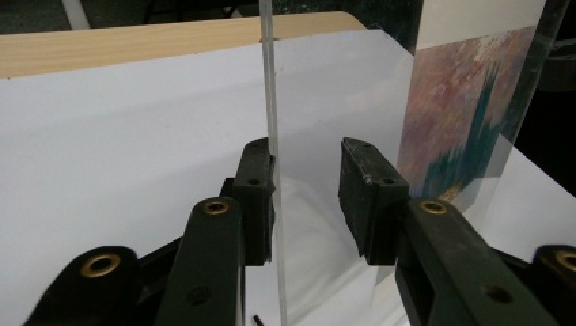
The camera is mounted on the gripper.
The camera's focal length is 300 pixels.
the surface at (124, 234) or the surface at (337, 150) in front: surface at (337, 150)
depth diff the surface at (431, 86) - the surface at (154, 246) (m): -0.096
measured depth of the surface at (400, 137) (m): 0.148
